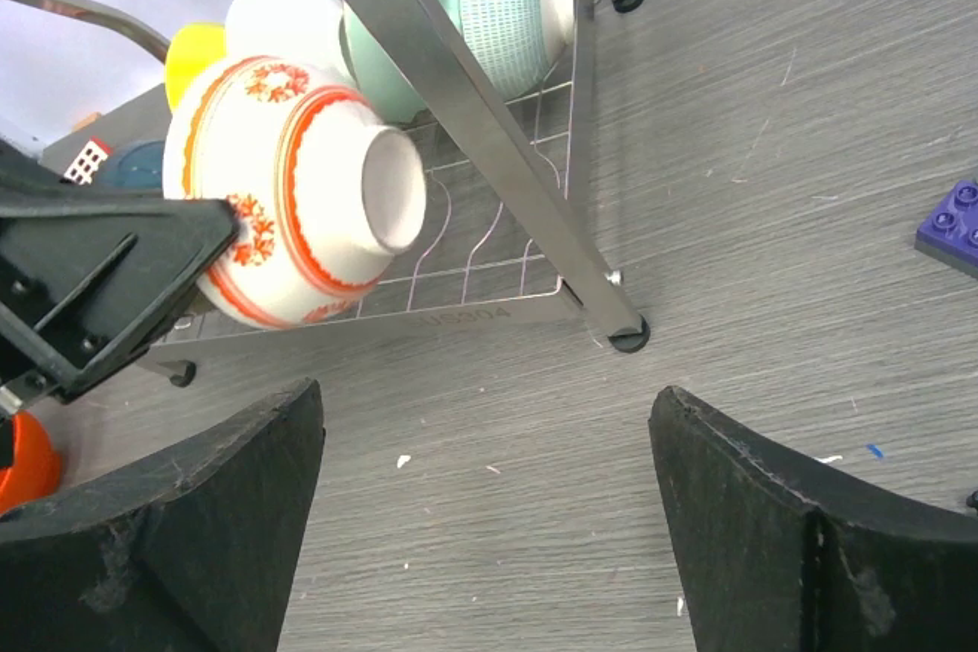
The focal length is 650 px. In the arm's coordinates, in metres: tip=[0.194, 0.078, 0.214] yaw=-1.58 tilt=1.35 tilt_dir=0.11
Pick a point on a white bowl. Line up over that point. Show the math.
White bowl: at (280, 146)
Spot straight below the gripper: (687, 520)
Gap right in the picture ~ -0.078 m
Gap up in the picture ~ 0.101 m
Picture right, in the arm's axes = (cos(yaw), sin(yaw)) = (cos(-1.58), sin(-1.58)) = (-0.009, -1.000)
Picture up, in the arm's axes = (-sin(yaw), cos(yaw)) = (1.000, -0.009)
Move = gap right * picture right + gap up * picture up = -0.078 * (-0.009, -1.000) + 0.101 * (1.000, -0.009) = (0.102, 0.077) m
Target = tip + move = (0.194, 0.078) + (0.102, 0.077) = (0.296, 0.155) m
Length of the move = sqrt(0.102**2 + 0.077**2) = 0.128 m
Lined up to begin with (within 0.02 m)? 0.128 >= 0.02, so no
